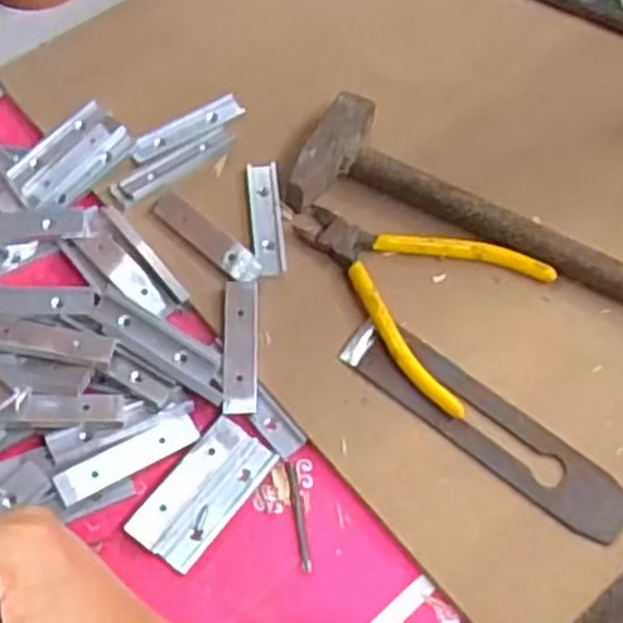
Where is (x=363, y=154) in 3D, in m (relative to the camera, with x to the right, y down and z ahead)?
(0.031, -0.095, 0.522)

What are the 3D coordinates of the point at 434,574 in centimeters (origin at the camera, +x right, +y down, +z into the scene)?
(6.2, 13.3, 43.8)

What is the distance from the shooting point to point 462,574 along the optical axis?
436 mm

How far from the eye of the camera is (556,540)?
0.444m

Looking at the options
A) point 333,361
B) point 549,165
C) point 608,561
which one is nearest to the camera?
point 608,561

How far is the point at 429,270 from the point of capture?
51.3cm

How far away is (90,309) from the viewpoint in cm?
48.4

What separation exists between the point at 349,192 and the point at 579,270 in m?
0.145

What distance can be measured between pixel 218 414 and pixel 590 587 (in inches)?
8.18

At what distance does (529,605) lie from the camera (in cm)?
43.1

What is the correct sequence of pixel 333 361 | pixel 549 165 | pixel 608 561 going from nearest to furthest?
pixel 608 561 < pixel 333 361 < pixel 549 165

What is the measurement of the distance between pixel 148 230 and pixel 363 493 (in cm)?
19.9

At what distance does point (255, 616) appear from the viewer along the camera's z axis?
43.1 cm

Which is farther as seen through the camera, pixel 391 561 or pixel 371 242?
pixel 371 242

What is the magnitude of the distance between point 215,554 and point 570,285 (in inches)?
10.04

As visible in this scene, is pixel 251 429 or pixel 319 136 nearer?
pixel 251 429

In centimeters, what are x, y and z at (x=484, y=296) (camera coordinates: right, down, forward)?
(10.1, -0.9, 50.8)

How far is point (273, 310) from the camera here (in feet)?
1.633

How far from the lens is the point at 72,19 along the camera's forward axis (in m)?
0.583

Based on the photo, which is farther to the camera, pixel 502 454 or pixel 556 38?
pixel 556 38

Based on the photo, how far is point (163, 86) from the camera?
1.889 feet

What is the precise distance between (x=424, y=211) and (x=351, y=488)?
17.7 cm

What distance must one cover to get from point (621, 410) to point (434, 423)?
0.346 ft
